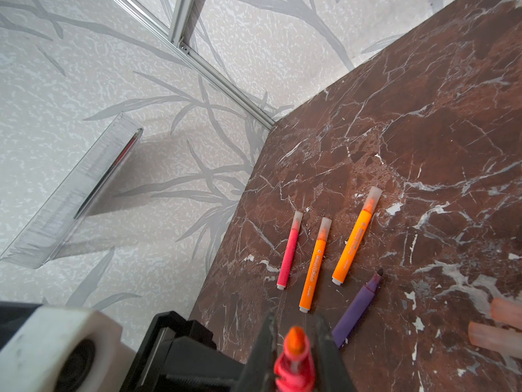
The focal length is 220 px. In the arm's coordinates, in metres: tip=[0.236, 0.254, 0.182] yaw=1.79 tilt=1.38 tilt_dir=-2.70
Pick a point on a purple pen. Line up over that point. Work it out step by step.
Purple pen: at (358, 305)
Going straight down, the gripper lands at: (451, 377)
Gap right in the image ≈ -0.062 m
Gap up in the image ≈ 0.067 m
Image right, in the arm's axes = (cos(yaw), sin(yaw)) = (cos(1.79), sin(1.79)) = (-0.217, 0.976)
Image up, in the arm's axes = (-sin(yaw), cos(yaw)) = (-0.976, -0.217)
Move = gap right × image right + gap up × image up = -0.062 × (-0.217, 0.976) + 0.067 × (-0.976, -0.217) = (-0.052, -0.075) m
Target = tip + move = (0.236, 0.254) + (-0.052, -0.075) = (0.184, 0.179) m
Distance to move = √((-0.052)² + (-0.075)²) = 0.091 m
Already lined up (within 0.02 m)? 0.091 ≥ 0.02, so no
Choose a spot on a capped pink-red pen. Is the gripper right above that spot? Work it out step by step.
Capped pink-red pen: at (289, 252)
Going straight down, the gripper lands at: (451, 377)
Gap right in the image ≈ -0.174 m
Gap up in the image ≈ 0.186 m
Image right, in the arm's axes = (cos(yaw), sin(yaw)) = (cos(1.79), sin(1.79)) = (-0.217, 0.976)
Image up, in the arm's axes = (-sin(yaw), cos(yaw)) = (-0.976, -0.217)
Move = gap right × image right + gap up × image up = -0.174 × (-0.217, 0.976) + 0.186 × (-0.976, -0.217) = (-0.144, -0.210) m
Target = tip + move = (0.236, 0.254) + (-0.144, -0.210) = (0.092, 0.044) m
Distance to move = √((-0.144)² + (-0.210)²) = 0.255 m
Lined up (within 0.02 m)? 0.255 ≥ 0.02, so no
